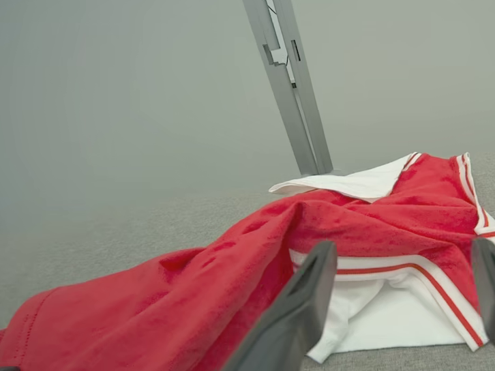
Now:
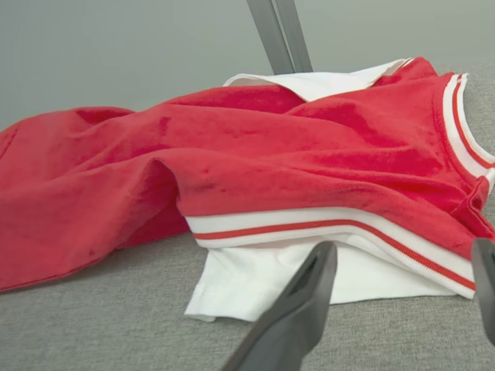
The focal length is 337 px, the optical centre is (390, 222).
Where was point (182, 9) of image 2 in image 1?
[227, 122]
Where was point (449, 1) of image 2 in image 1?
[446, 109]
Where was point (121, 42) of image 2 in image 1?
[173, 147]
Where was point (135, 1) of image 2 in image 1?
[189, 116]
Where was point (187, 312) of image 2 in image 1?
hidden
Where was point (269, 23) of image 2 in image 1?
[297, 130]
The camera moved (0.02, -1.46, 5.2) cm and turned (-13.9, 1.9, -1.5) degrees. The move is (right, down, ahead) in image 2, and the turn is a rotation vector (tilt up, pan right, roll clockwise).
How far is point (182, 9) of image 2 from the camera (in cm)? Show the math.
Match in image 1: (227, 122)
Lens distortion: too large to triangulate
Depth ≈ 53.9 cm
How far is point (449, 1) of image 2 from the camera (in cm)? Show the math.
Match in image 1: (446, 109)
Lens distortion: small
With the camera's turn undone = (446, 109) rotated by (13.9, -1.9, 1.5) degrees = (445, 10)
Shift in y = 10 - 1 = 9 px, too small to triangulate
Depth ≈ 54.7 cm
